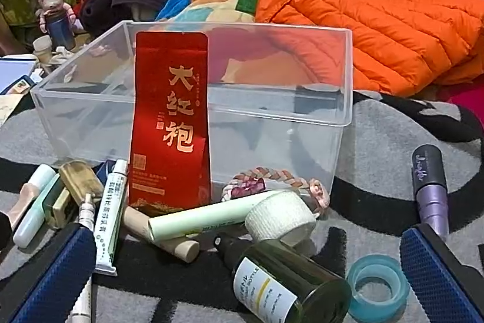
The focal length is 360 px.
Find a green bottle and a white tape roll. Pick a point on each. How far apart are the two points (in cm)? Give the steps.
Green bottle: at (293, 295), depth ≈ 14.9 cm
White tape roll: at (283, 217), depth ≈ 20.5 cm
Offset across the image ≈ 2.2 cm
Depth offset = 20.5 − 14.9 = 5.6 cm
Distance = √(offset across the image² + depth offset²) = √(2.2² + 5.6²) = 6.0 cm
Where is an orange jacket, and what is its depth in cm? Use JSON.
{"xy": [417, 32], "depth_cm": 51.6}
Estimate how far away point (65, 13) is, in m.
1.130
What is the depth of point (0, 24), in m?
1.614
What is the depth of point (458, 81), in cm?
55.9
